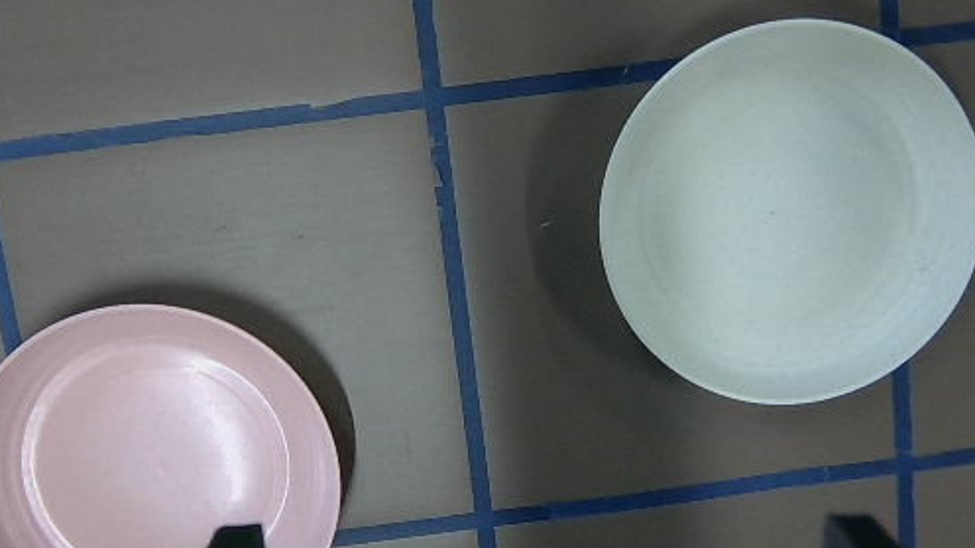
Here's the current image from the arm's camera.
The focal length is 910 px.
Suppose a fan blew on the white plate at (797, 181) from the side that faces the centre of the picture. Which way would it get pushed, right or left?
right
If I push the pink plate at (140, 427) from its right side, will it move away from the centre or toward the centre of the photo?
away from the centre
